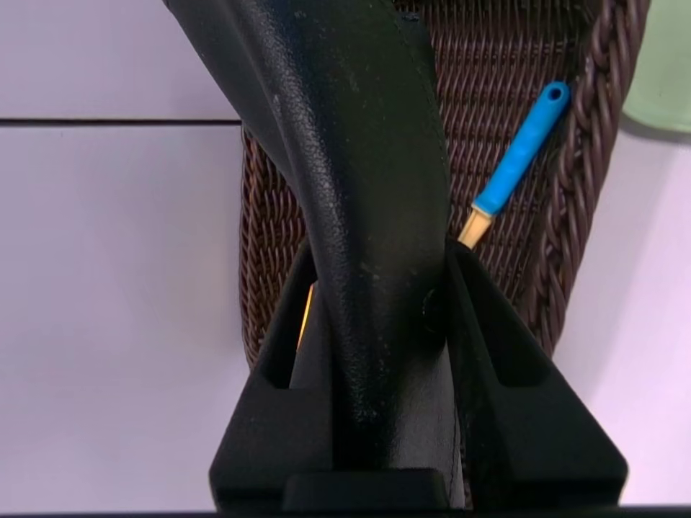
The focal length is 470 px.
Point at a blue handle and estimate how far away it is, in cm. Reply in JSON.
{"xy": [532, 135], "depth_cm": 24.8}
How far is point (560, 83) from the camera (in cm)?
23.9
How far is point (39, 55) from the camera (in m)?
0.197
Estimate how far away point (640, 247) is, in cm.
24.9
